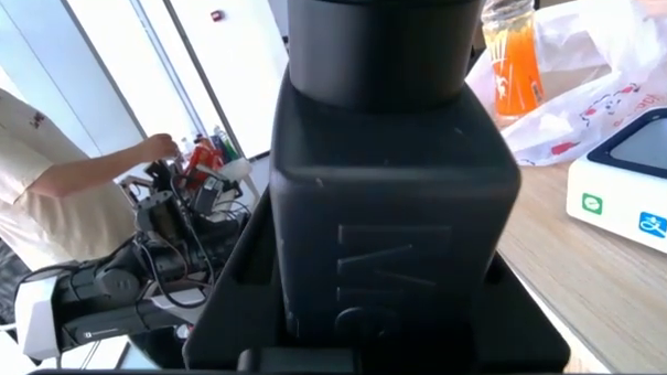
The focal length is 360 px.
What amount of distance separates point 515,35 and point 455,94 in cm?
55.3

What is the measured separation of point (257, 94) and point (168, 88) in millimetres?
831

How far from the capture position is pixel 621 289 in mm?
271

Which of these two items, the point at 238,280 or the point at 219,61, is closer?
the point at 238,280

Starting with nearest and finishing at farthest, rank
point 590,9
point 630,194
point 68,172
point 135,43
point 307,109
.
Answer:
1. point 307,109
2. point 630,194
3. point 590,9
4. point 68,172
5. point 135,43

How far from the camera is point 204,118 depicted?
3513mm

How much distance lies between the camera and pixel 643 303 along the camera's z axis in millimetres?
256

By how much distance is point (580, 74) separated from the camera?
57.7 cm

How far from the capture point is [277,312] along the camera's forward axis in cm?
7.3

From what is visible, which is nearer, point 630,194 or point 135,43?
point 630,194

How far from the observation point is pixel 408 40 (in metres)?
0.053

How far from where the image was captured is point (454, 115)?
2.44 inches

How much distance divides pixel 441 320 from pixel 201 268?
51.0 cm

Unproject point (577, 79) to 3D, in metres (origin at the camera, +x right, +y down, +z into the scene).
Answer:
(0.388, -0.172, 0.575)

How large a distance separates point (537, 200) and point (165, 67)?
3.595 meters

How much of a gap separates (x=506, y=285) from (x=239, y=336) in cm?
5.8

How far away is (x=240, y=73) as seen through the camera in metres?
3.489

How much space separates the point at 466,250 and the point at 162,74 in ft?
12.466

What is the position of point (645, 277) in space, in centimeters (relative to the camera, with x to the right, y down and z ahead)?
(23.6, 6.8, 27.2)

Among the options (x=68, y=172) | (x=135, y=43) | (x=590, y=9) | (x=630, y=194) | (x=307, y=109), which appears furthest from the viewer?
(x=135, y=43)

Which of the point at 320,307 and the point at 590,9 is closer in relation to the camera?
the point at 320,307

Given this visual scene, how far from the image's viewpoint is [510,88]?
1.830ft

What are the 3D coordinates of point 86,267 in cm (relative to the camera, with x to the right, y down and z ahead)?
(-37.6, 12.2, 53.9)
